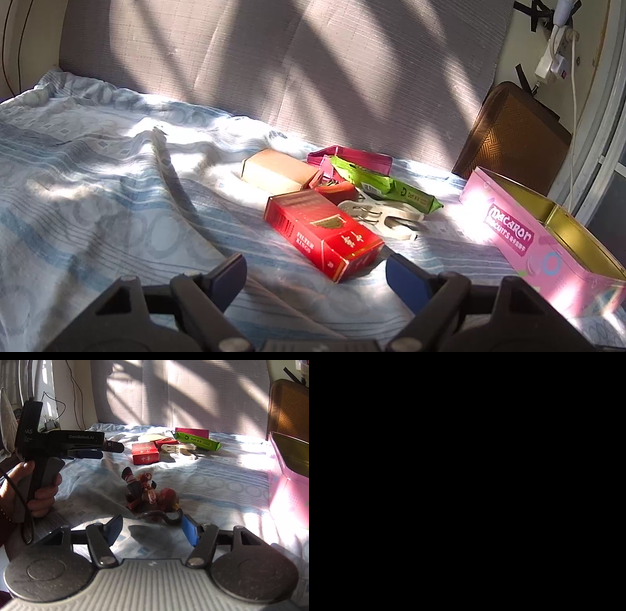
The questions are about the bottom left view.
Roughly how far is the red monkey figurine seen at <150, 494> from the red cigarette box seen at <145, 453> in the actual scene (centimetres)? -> About 15.8 cm.
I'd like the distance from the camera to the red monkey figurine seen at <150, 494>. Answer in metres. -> About 0.175 m.
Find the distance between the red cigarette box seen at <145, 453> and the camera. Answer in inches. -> About 12.2 in.
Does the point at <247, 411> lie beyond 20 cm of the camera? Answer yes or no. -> Yes.
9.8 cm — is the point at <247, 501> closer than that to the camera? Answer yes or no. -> No.
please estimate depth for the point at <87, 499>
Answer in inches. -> About 8.7 in.
